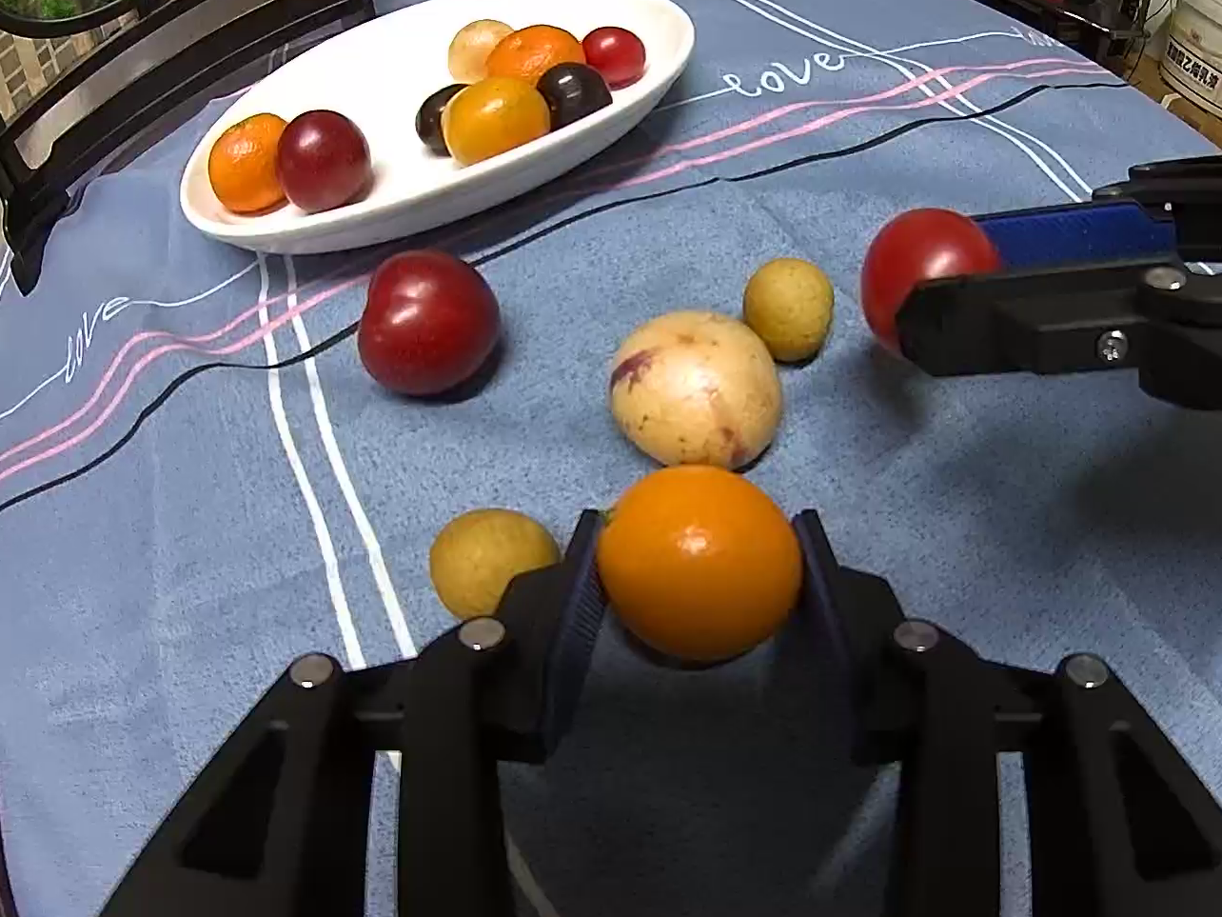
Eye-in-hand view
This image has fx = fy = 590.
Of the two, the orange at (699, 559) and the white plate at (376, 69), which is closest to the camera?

orange

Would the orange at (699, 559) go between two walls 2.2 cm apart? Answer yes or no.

no

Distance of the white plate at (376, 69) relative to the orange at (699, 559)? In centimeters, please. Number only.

33.3

